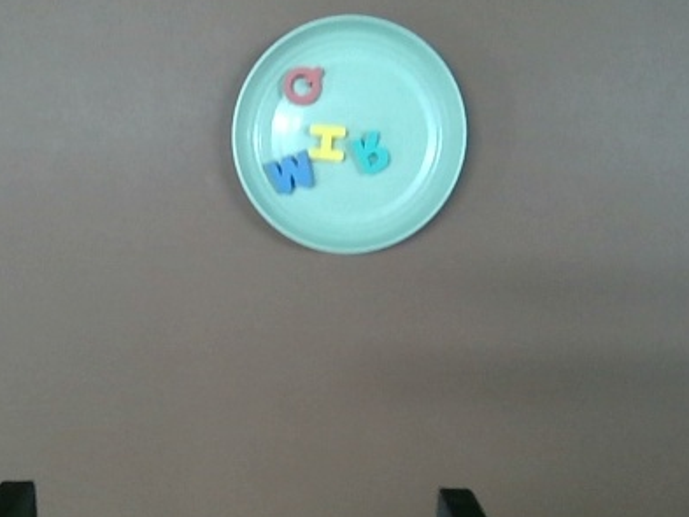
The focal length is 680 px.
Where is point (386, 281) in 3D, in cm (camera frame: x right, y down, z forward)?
(3.7, 2.1, 62.4)

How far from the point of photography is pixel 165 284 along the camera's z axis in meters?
0.62

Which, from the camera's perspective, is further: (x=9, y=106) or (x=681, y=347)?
(x=681, y=347)

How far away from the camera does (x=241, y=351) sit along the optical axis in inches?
24.75

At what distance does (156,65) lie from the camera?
23.30 inches

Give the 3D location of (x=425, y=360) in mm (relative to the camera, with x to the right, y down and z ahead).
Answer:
(73, 94, 636)

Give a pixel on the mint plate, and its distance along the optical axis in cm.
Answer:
(414, 74), 58.9 cm

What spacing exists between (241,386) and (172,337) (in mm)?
79

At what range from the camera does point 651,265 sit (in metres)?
0.63

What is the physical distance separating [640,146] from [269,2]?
13.67 inches

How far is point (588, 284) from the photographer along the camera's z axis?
63.2 cm

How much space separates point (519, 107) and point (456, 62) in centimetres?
6.8

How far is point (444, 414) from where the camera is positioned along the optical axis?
64.4 cm

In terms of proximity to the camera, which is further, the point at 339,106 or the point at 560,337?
the point at 560,337

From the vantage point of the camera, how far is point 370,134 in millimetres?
596

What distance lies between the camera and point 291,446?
0.64 m

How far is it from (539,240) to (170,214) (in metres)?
0.33
